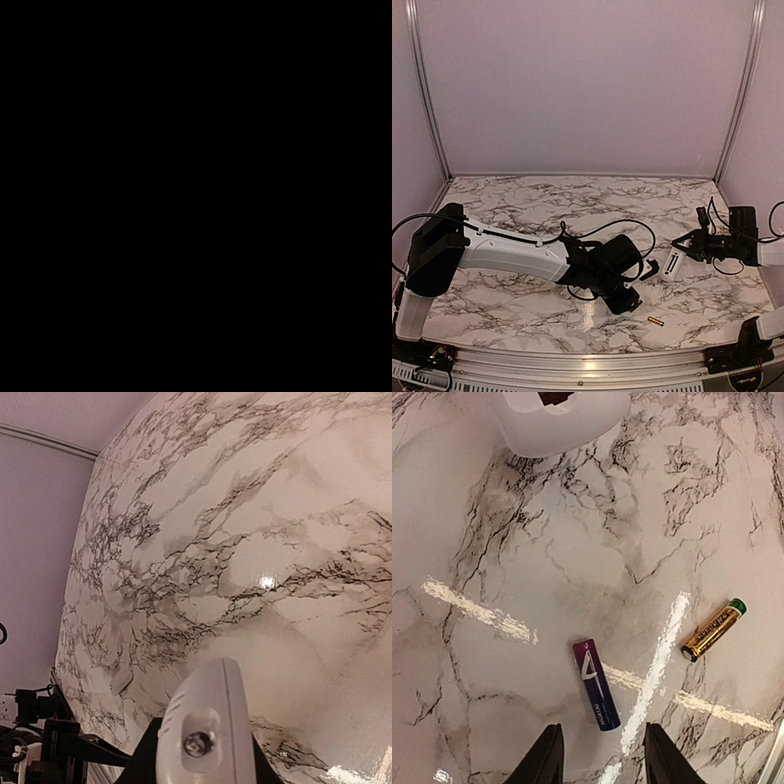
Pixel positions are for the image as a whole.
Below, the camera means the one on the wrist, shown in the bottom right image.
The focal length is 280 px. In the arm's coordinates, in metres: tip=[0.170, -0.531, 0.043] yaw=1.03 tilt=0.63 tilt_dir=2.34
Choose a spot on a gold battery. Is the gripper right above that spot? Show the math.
Gold battery: pixel (713, 630)
Spot straight below the gripper: (594, 720)
Gap right in the image: about 0.060 m
Gap up in the image: about 0.040 m
Image right, in the arm's axes = (cos(yaw), sin(yaw)) = (cos(1.03), sin(1.03)) = (0.515, 0.857)
Image up, in the arm's axes = (-sin(yaw), cos(yaw)) = (-0.857, 0.515)
Move = gap right * image right + gap up * image up = 0.060 * (0.515, 0.857) + 0.040 * (-0.857, 0.515) = (-0.003, 0.072) m
New position = tip + move = (0.170, -0.531) + (-0.003, 0.072) = (0.167, -0.459) m
Length of the move = sqrt((-0.003)^2 + 0.072^2) = 0.072 m
Lined up (within 0.02 m)? 0.072 >= 0.02, so no
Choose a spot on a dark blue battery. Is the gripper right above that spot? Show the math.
Dark blue battery: pixel (596, 684)
Spot straight below the gripper: (594, 720)
Gap right in the image: about 0.001 m
Gap up in the image: about 0.018 m
Image right, in the arm's axes = (cos(yaw), sin(yaw)) = (cos(1.03), sin(1.03)) = (0.515, 0.857)
Image up, in the arm's axes = (-sin(yaw), cos(yaw)) = (-0.857, 0.515)
Move = gap right * image right + gap up * image up = 0.001 * (0.515, 0.857) + 0.018 * (-0.857, 0.515) = (-0.015, 0.010) m
New position = tip + move = (0.170, -0.531) + (-0.015, 0.010) = (0.155, -0.521) m
Length of the move = sqrt((-0.015)^2 + 0.010^2) = 0.018 m
Lined up (within 0.02 m)? 0.018 < 0.02, so yes
